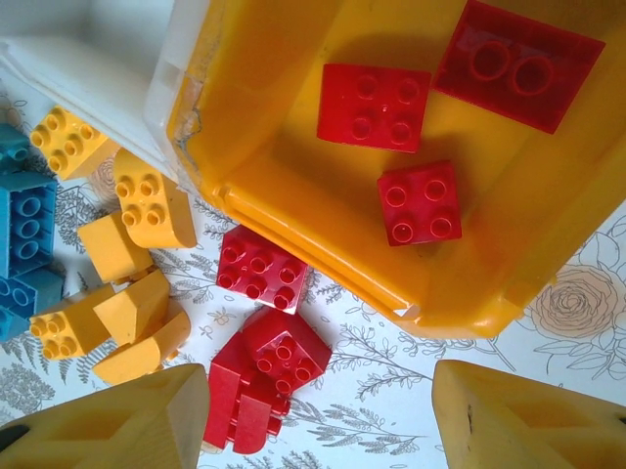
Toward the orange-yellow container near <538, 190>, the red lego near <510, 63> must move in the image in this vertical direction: down.
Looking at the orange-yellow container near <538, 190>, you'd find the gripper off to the left in this shot.
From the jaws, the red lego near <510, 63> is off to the right as seen in the photo.
